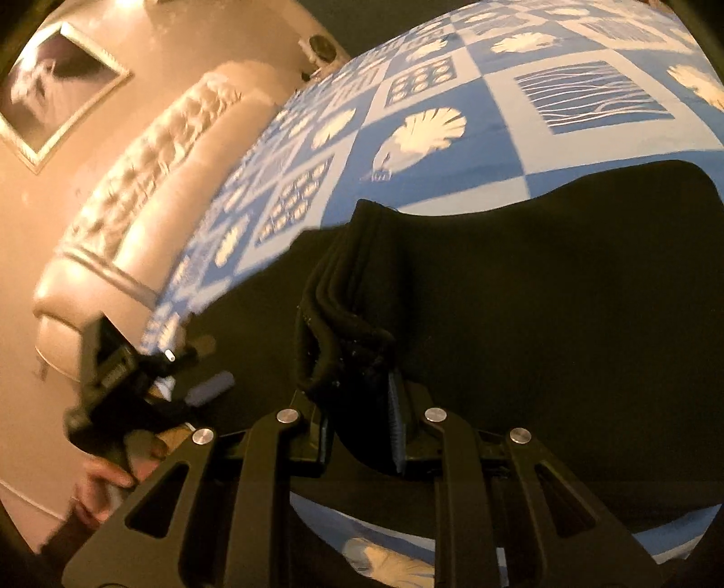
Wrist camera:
farther from camera: the point at (130, 292) or the point at (398, 308)?
point at (130, 292)
farther from camera: the point at (311, 400) or the point at (420, 333)?
point at (420, 333)
farther from camera: the point at (467, 269) or the point at (275, 439)?
point at (467, 269)
is the camera less than 71 millimeters away from the point at (465, 374)
Nope.
